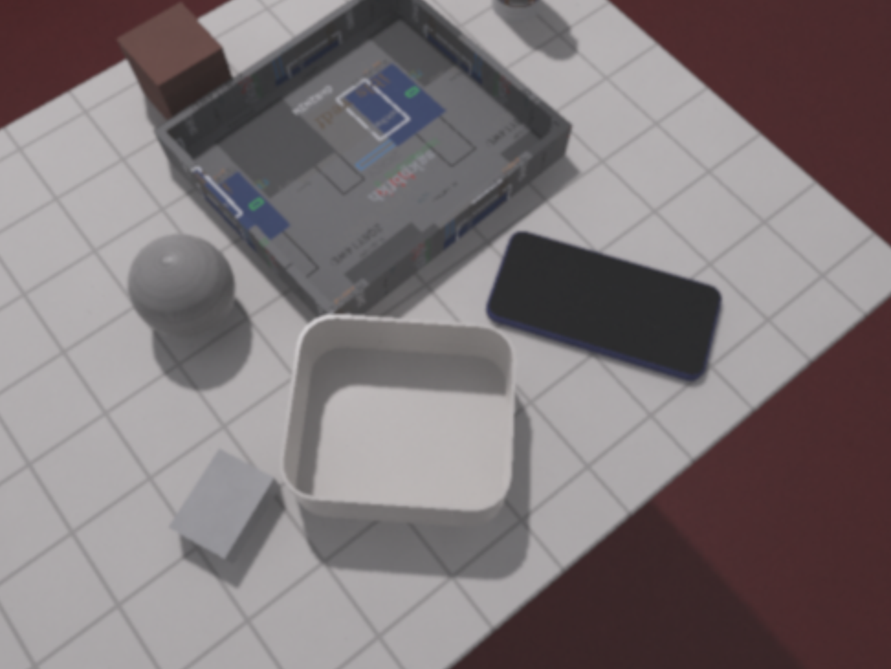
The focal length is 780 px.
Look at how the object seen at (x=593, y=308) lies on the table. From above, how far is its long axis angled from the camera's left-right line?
about 19 degrees
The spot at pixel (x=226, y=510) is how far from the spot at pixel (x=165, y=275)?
about 15.4 cm
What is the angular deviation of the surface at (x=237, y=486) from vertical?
about 90 degrees
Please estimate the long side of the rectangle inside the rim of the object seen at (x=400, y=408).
about 13.7 cm
